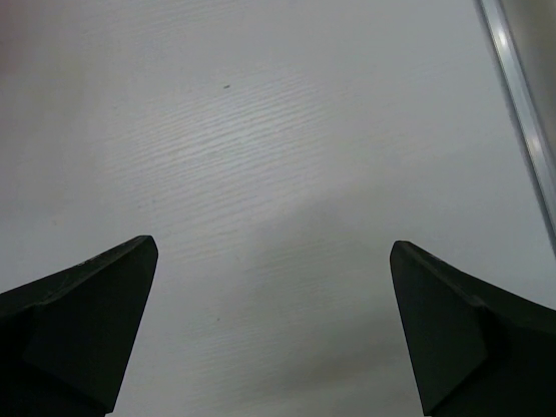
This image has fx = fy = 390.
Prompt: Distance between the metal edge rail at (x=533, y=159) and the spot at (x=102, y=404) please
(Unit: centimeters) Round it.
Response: The distance from the metal edge rail at (x=533, y=159) to the spot at (x=102, y=404) is 30 centimeters.

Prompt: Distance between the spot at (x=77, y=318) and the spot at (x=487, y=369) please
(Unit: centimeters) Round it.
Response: The distance from the spot at (x=77, y=318) to the spot at (x=487, y=369) is 9 centimeters.

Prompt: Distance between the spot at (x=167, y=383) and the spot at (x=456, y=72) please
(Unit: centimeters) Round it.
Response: The distance from the spot at (x=167, y=383) to the spot at (x=456, y=72) is 31 centimeters.

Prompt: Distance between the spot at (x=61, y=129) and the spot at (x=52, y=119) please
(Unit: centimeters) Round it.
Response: The distance from the spot at (x=61, y=129) to the spot at (x=52, y=119) is 1 centimeter.

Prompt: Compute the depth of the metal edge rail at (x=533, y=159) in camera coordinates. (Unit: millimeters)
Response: Along the camera's viewing axis, the metal edge rail at (x=533, y=159) is 275 millimeters out.

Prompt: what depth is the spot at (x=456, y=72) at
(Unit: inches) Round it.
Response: Along the camera's viewing axis, the spot at (x=456, y=72) is 11 inches out.

